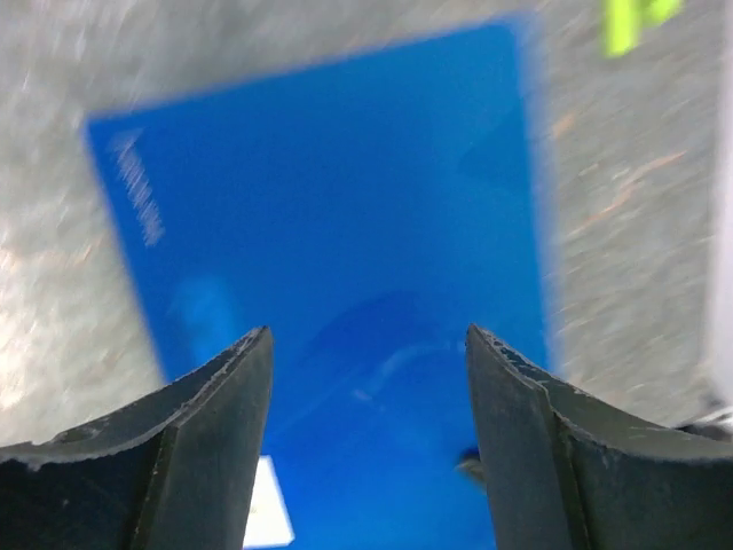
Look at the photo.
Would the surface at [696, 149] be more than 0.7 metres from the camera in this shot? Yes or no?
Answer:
No
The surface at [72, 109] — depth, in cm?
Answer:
28 centimetres
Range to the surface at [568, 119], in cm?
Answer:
45 centimetres
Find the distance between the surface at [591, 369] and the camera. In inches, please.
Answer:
20 inches
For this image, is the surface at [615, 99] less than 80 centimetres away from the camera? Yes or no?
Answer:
Yes
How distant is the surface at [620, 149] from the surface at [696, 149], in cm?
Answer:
13 centimetres
